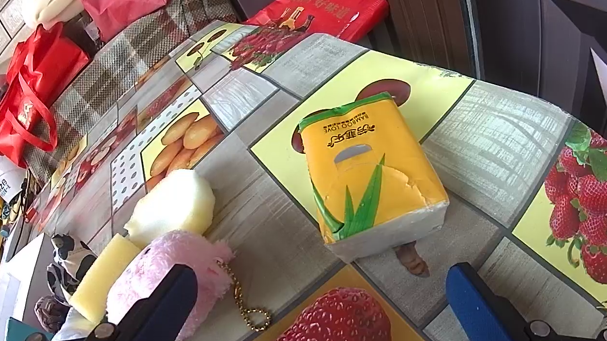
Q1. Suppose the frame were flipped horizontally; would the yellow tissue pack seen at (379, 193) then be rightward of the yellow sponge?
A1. no

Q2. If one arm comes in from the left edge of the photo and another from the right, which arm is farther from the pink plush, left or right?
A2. right

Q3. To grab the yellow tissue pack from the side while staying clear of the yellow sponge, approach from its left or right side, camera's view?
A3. right

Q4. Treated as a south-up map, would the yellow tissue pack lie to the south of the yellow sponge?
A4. yes

